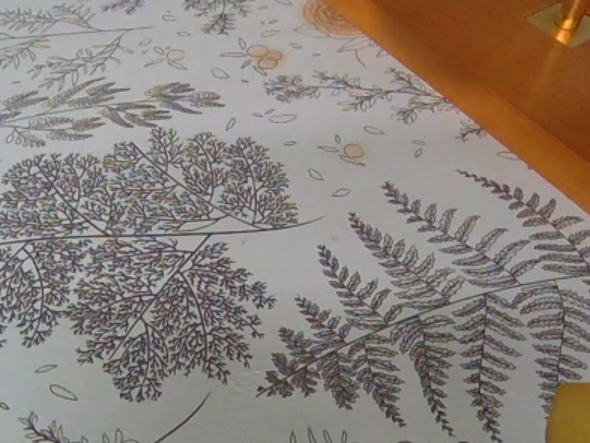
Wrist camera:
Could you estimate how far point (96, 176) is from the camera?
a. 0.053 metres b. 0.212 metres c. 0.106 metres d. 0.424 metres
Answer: b. 0.212 metres
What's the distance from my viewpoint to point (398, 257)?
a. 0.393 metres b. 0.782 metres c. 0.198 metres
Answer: c. 0.198 metres
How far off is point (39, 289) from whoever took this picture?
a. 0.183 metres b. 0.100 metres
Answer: a. 0.183 metres
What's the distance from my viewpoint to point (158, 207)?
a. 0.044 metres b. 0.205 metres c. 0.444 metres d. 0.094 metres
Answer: b. 0.205 metres
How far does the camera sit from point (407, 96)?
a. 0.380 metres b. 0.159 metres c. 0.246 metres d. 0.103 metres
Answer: c. 0.246 metres
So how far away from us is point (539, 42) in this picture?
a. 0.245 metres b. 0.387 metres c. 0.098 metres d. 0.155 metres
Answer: a. 0.245 metres
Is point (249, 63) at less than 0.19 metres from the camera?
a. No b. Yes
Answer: a. No
